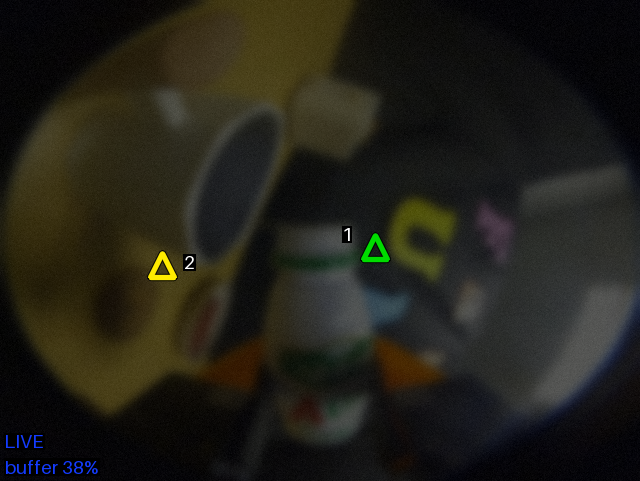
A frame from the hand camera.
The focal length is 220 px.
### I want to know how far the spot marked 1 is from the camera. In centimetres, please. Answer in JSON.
{"answer_cm": 81.0}

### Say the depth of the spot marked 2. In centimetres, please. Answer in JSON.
{"answer_cm": 18.3}

